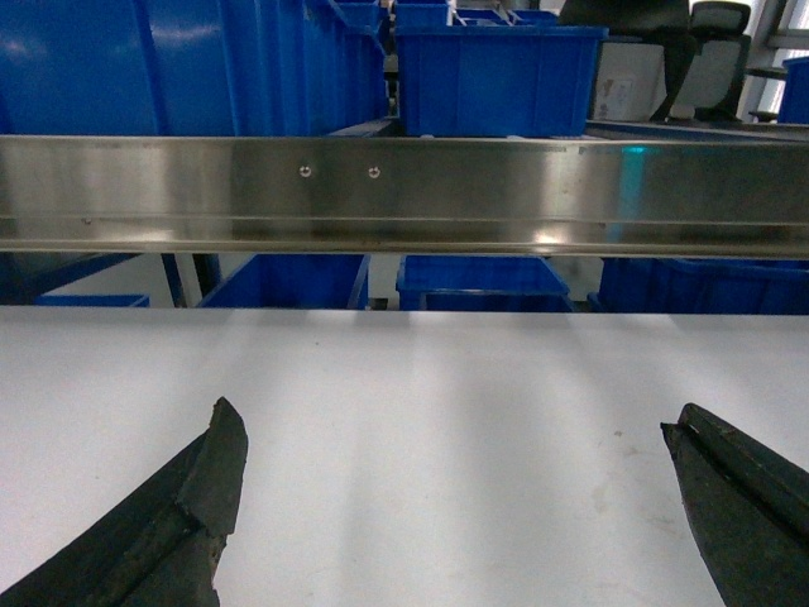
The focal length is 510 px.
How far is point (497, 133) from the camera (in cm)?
88.4
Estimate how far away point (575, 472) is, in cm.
35.6
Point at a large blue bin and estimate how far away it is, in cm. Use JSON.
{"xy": [473, 101], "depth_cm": 86.1}
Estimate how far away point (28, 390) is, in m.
0.420
